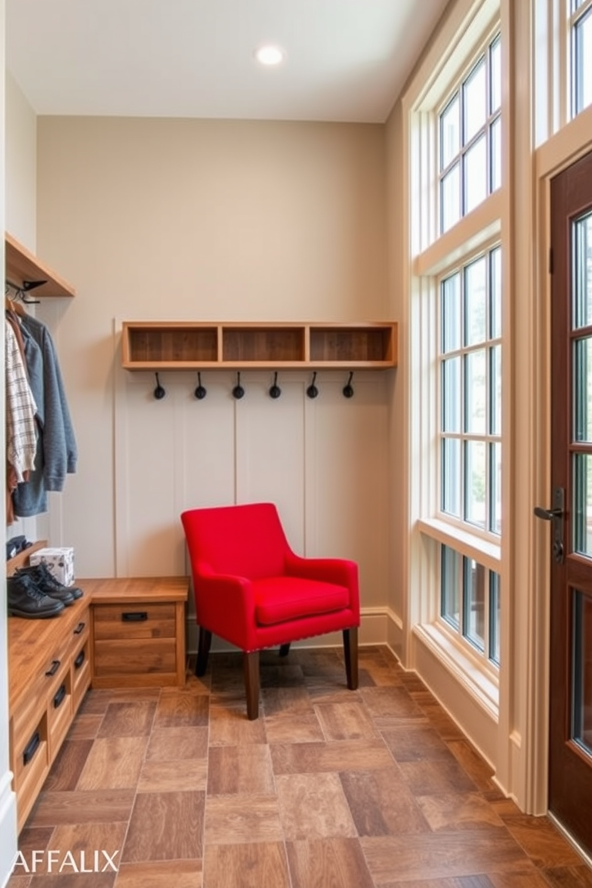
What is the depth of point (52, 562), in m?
2.916
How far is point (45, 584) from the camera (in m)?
2.703
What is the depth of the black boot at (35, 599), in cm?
251.2
